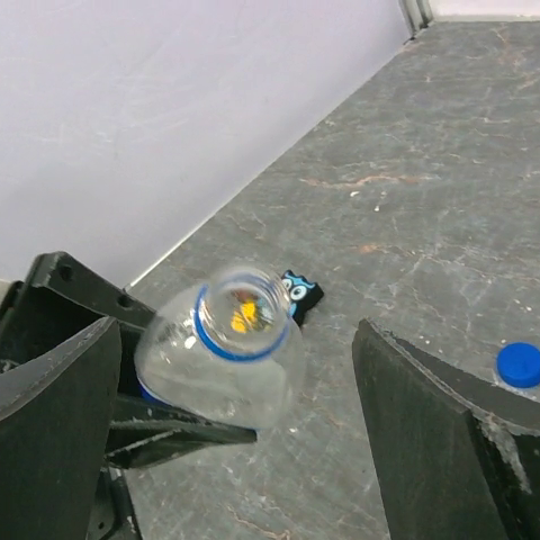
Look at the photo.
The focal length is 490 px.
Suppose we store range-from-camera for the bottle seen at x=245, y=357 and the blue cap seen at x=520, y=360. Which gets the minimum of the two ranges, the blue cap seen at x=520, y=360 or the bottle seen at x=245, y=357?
The bottle.

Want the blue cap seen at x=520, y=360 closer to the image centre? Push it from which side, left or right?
Right.

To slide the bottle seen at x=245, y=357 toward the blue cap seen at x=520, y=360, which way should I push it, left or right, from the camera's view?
Right.

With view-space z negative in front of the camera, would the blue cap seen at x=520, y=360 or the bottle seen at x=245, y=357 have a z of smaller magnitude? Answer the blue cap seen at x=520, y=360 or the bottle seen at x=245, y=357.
The bottle.

